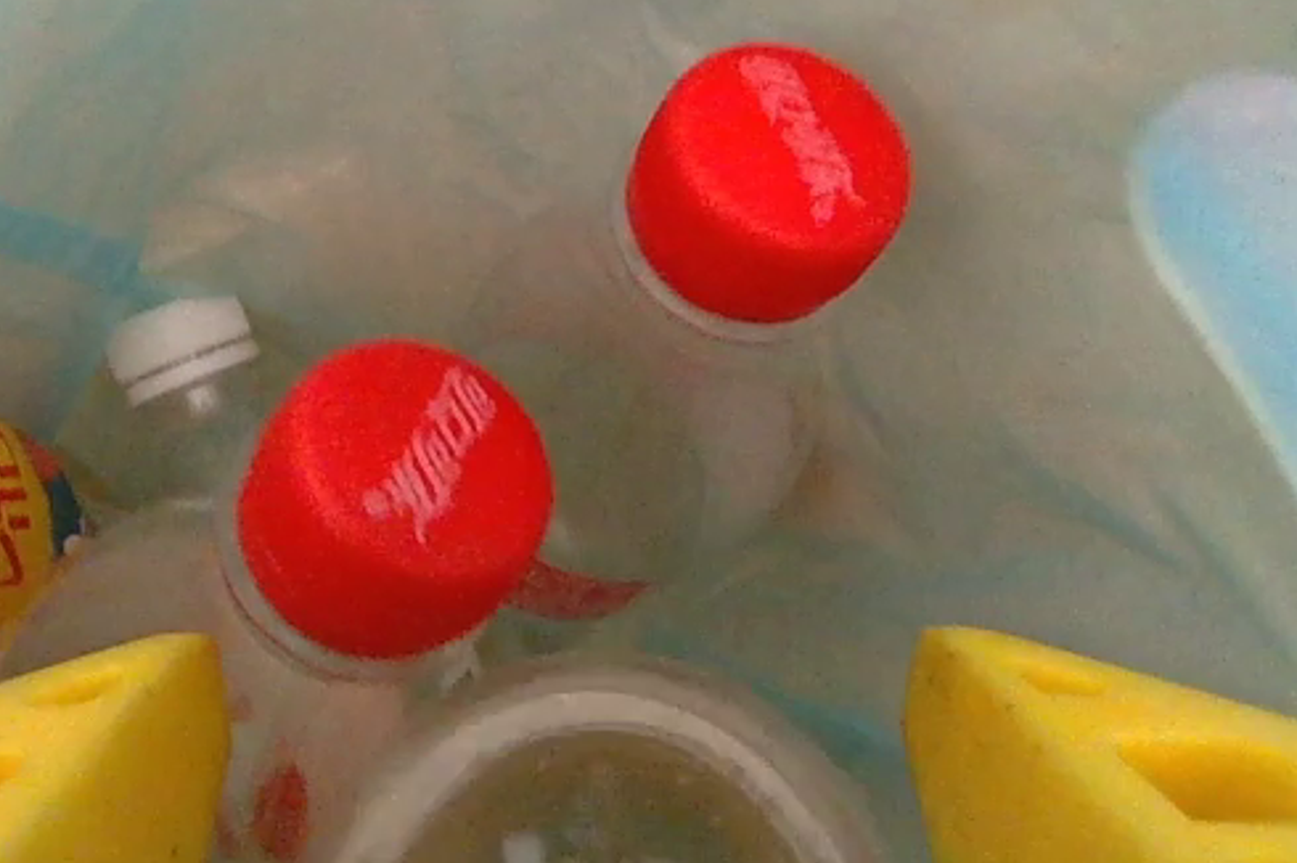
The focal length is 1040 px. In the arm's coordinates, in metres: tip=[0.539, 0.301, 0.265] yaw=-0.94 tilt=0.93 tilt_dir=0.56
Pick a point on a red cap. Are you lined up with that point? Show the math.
Red cap: at (393, 504)
Spot straight below the gripper: (556, 698)
Error right in the image ≈ -0.016 m
Error up in the image ≈ 0.015 m
Image right, in the arm's axes = (cos(yaw), sin(yaw)) = (cos(-0.94), sin(-0.94)) = (0.590, -0.808)
Image up, in the arm's axes = (-sin(yaw), cos(yaw)) = (0.808, 0.590)
Move = error right × image right + error up × image up = -0.016 × (0.590, -0.808) + 0.015 × (0.808, 0.590) = (0.003, 0.022) m
Goal = tip + move = (0.539, 0.301) + (0.003, 0.022) = (0.542, 0.323) m
Length of the move = √(0.003² + 0.022²) = 0.022 m
Lined up (within 0.02 m)? 0.022 ≥ 0.02, so no
